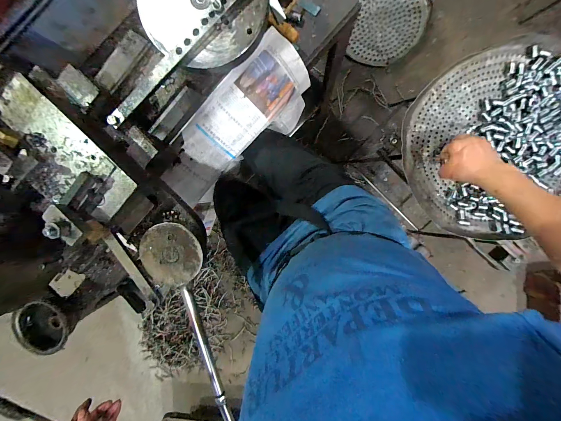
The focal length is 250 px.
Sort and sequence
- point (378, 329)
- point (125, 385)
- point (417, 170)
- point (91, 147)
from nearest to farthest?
point (378, 329) < point (91, 147) < point (417, 170) < point (125, 385)

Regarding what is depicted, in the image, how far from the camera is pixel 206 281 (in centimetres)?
131.8

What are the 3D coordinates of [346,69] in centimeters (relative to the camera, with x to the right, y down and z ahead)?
(29.8, -63.8, 113.0)

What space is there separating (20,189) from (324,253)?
53.4 centimetres

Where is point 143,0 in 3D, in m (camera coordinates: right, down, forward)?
(-0.200, -0.306, 0.364)

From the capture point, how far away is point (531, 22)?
107.0 centimetres

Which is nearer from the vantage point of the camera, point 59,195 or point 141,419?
point 59,195

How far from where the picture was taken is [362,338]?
21.3cm

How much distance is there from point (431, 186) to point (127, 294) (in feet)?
2.59

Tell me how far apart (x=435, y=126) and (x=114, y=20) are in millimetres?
696

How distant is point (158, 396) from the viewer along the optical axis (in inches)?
57.59

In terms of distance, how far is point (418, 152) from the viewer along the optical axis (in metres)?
0.54

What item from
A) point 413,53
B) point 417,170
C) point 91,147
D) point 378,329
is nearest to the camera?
point 378,329

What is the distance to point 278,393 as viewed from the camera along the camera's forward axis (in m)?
0.24

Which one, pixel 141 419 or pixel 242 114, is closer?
pixel 242 114

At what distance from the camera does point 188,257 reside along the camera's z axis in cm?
38.4

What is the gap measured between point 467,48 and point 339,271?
4.338ft

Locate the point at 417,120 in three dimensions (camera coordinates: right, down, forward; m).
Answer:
(0.288, -0.190, 0.527)

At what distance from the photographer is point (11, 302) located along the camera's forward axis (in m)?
0.46

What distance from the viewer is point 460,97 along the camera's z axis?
52.1cm

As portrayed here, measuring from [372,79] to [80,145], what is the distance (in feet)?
3.82

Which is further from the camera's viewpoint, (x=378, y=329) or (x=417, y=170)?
(x=417, y=170)

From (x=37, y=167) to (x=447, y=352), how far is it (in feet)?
1.68
